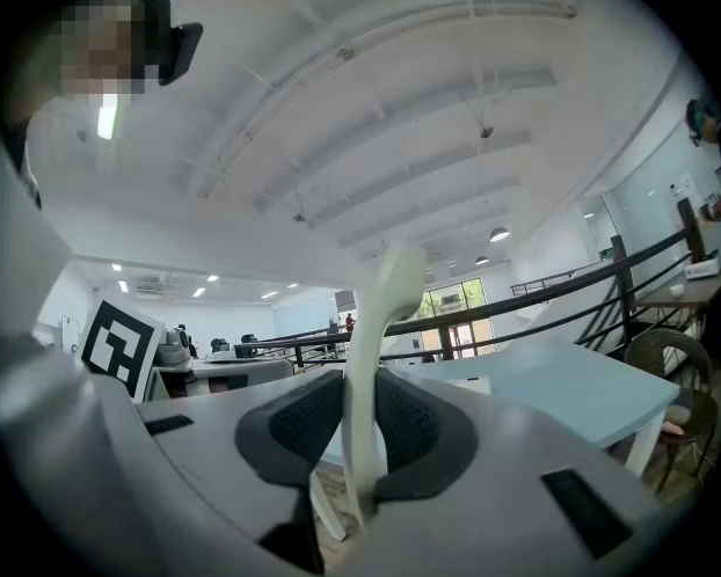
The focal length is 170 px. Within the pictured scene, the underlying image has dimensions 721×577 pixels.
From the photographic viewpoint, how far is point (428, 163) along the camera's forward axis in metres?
3.080

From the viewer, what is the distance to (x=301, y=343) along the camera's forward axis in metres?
1.727

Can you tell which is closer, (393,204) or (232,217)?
(232,217)

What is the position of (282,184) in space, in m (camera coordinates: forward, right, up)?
(2.974, -1.542, 2.026)

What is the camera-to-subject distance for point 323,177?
3.113 m

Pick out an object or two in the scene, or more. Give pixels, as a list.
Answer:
- handset (387, 314)

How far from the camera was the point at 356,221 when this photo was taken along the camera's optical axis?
4.916m

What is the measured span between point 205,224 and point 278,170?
1.731 meters

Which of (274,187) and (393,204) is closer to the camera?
(274,187)

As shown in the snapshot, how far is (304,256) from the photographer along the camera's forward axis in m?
4.609

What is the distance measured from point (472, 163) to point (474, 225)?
2621mm

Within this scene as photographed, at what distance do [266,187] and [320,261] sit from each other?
8.485 ft

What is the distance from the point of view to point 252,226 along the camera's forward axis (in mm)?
3377

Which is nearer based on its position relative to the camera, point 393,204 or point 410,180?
point 410,180

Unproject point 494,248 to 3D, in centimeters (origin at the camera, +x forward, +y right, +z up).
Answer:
(568.9, 516.3, 152.3)

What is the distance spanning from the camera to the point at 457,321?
3.438 feet

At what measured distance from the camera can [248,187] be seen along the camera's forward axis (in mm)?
2776

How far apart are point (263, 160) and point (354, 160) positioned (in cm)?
160.3
